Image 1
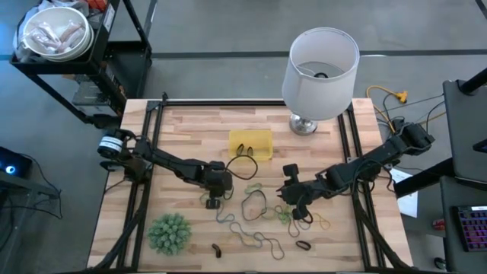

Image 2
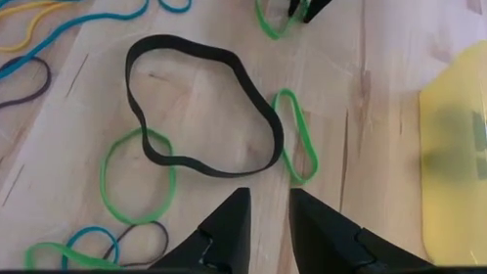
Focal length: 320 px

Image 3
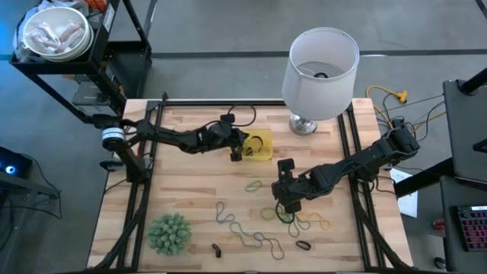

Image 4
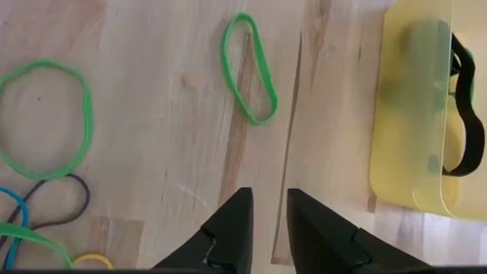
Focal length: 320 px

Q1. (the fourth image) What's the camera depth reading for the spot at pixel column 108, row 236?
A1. 7.0 inches

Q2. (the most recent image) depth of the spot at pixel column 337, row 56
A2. 9.9 inches

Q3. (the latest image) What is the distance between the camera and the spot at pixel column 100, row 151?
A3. 7.1 inches

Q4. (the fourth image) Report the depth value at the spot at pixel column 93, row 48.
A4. 7.3 inches

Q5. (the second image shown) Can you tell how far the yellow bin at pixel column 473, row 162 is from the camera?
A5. 8.7 inches

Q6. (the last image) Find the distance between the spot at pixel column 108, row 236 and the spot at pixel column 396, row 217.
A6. 8.5 inches

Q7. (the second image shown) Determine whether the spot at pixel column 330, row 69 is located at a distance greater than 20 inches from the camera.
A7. No

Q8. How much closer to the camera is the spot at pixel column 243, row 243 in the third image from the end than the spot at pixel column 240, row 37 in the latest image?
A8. 6.0 inches

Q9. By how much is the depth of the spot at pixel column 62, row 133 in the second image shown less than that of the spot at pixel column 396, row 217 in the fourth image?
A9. 2.0 inches

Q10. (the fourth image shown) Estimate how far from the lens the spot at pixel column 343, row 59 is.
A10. 10.0 inches

